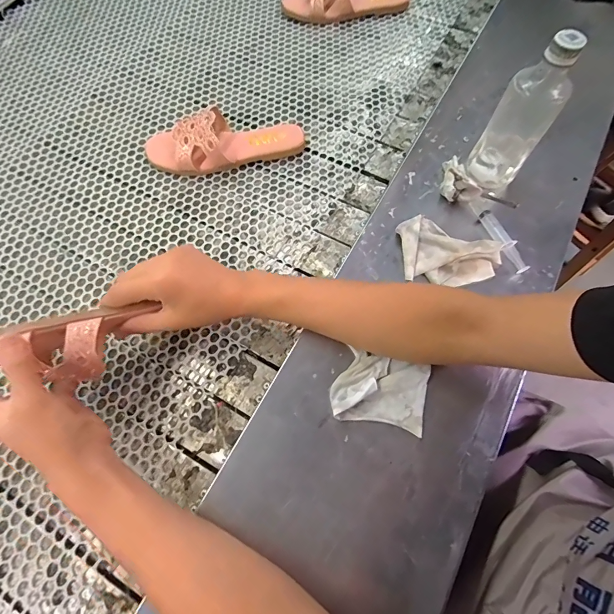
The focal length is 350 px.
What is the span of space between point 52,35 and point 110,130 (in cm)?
30.3

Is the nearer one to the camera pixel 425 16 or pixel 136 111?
pixel 136 111

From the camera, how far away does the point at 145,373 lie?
1.391 ft

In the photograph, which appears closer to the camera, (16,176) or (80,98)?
(16,176)

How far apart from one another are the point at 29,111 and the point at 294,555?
2.553 ft

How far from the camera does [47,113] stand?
1.928 feet

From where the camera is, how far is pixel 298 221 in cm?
50.2

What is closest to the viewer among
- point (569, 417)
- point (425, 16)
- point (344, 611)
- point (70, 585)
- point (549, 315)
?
point (549, 315)

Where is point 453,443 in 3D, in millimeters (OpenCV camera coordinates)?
(153, 143, 363)

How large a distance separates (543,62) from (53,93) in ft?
2.429

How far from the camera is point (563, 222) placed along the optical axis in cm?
45.9

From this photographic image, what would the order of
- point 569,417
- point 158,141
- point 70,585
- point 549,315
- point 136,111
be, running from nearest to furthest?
1. point 549,315
2. point 70,585
3. point 569,417
4. point 158,141
5. point 136,111

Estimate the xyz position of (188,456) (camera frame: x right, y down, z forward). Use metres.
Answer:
(-0.133, 0.169, 0.391)

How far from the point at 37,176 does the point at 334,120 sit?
1.567ft

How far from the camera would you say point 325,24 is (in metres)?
0.665

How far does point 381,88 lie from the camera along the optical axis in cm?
59.1

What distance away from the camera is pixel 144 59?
2.095 feet

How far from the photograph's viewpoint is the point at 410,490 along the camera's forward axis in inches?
13.81

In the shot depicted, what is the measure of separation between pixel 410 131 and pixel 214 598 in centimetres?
63.7

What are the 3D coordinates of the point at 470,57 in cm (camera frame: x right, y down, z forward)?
(26.1, -39.9, 55.5)

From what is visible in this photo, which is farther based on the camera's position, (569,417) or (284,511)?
(569,417)

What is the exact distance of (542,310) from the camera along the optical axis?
0.278 meters

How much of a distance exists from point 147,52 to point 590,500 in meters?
0.968
